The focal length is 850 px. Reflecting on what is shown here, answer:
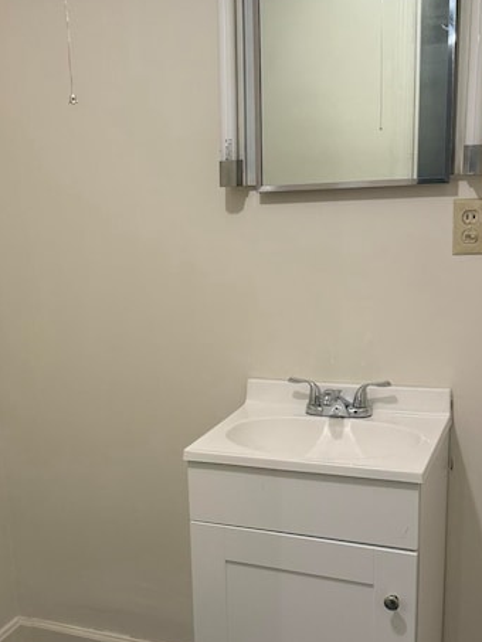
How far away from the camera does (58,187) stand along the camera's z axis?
92.9 inches

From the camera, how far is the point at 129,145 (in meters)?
2.28

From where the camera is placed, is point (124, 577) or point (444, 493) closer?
point (444, 493)

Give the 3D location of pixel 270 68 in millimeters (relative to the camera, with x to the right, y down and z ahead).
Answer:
(64, -592, 2097)

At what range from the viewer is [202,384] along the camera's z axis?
230 cm

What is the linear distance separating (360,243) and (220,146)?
427 mm

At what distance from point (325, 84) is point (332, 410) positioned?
767 mm

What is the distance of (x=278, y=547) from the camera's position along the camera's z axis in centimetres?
182

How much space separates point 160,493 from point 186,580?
26cm

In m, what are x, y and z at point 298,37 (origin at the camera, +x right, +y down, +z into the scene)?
(0.13, -0.65, 2.07)

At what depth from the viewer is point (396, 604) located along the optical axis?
5.67ft

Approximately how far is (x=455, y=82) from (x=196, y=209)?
0.68 meters

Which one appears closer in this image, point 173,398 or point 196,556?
point 196,556

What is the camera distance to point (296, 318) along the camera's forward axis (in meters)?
2.19

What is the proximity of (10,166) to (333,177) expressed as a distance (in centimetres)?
93

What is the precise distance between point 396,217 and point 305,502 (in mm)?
716

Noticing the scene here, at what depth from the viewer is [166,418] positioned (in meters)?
2.35

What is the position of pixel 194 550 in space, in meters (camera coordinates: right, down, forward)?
(-0.10, 0.52, 1.90)

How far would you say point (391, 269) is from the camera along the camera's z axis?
2092mm

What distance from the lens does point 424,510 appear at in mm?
1754

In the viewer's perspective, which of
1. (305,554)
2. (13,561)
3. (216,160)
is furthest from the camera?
(13,561)

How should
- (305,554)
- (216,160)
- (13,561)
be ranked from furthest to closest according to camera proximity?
(13,561) > (216,160) > (305,554)
